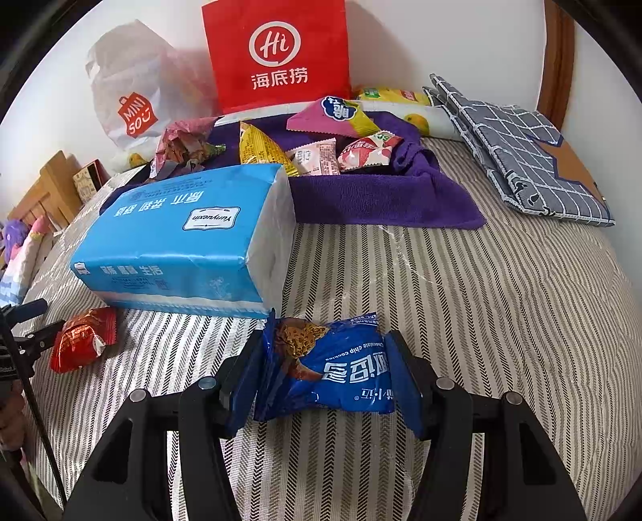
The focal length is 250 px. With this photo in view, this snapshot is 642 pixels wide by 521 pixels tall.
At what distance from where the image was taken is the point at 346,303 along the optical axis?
140mm

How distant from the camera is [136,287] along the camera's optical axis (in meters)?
0.115

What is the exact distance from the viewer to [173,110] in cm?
30.3

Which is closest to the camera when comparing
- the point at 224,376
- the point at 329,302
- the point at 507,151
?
the point at 224,376

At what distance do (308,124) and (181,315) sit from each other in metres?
0.211

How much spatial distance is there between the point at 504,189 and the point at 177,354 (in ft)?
1.040

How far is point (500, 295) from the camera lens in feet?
0.440

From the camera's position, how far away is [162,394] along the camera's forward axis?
10.5 centimetres

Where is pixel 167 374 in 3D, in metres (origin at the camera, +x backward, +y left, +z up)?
(-0.113, 0.092, -0.059)

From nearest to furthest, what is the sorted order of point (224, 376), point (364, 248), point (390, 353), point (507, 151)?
1. point (224, 376)
2. point (390, 353)
3. point (364, 248)
4. point (507, 151)

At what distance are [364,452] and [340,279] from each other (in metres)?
0.100

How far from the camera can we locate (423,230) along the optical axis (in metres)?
0.176

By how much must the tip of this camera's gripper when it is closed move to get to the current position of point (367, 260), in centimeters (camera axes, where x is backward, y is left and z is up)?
(-3.1, -2.6, 4.4)

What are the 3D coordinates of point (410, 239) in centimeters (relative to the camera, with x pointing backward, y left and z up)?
(-17.1, -6.1, 2.4)

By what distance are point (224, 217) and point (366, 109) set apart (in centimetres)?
29.3

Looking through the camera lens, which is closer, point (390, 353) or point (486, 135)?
point (390, 353)

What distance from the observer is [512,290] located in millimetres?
136

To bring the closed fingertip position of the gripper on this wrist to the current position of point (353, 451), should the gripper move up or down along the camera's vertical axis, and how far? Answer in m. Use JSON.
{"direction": "down", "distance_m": 0.043}

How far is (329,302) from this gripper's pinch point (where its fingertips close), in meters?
0.023

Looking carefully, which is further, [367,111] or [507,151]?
[367,111]

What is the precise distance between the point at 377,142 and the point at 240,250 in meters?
0.168

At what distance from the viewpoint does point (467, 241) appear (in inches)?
6.59

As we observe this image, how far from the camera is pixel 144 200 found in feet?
0.407

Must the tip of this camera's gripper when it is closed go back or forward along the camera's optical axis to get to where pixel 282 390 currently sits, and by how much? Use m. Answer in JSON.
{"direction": "back", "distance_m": 0.030}

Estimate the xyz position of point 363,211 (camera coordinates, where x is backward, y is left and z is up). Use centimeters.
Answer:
(-17.5, -2.7, 4.4)

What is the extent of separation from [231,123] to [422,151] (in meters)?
0.278

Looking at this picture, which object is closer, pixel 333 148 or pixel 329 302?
pixel 329 302
